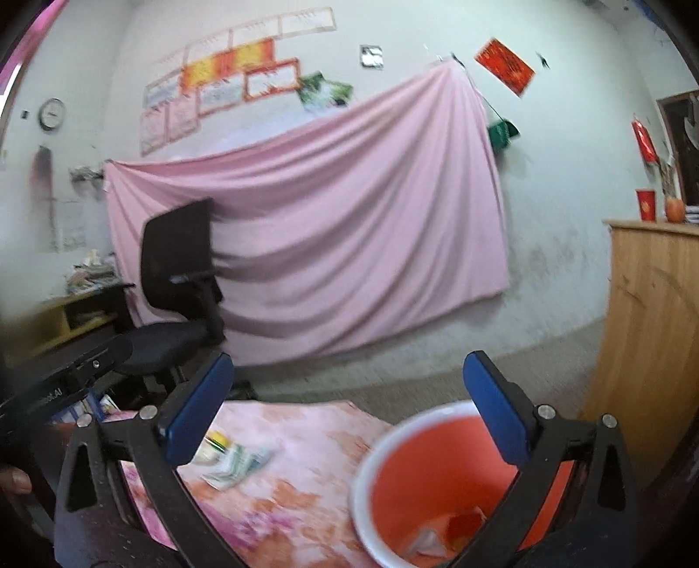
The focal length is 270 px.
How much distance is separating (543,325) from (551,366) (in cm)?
26.7

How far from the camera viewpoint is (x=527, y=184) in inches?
40.75

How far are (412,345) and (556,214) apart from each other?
3.380ft

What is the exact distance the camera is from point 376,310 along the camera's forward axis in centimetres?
107.9

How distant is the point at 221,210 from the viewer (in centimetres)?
102.2

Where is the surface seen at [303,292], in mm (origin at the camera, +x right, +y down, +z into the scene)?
(-167, 56, 1082)

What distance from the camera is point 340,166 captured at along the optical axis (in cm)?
101.2

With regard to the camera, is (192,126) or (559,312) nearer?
(192,126)

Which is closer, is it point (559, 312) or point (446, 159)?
point (446, 159)

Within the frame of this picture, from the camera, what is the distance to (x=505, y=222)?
1.067 m

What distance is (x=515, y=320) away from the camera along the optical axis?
45.16 inches

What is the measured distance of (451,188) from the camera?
39.22 inches

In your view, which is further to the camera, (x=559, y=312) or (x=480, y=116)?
(x=559, y=312)

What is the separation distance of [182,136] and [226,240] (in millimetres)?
628

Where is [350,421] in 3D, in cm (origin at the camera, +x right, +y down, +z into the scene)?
(0.8, 21.1, 35.6)

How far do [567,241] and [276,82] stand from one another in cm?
168.9

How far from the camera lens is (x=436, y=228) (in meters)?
1.022

